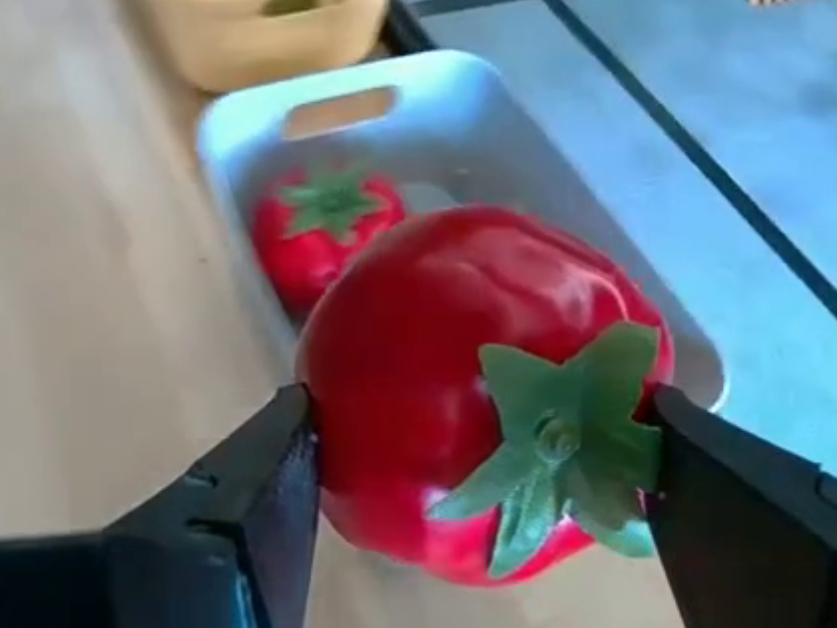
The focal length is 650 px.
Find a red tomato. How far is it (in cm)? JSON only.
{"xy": [485, 355], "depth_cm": 9.2}
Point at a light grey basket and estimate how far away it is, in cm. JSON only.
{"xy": [449, 136], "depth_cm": 31.2}
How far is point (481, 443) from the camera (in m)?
0.093
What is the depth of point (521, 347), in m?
0.094
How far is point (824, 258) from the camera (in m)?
1.436
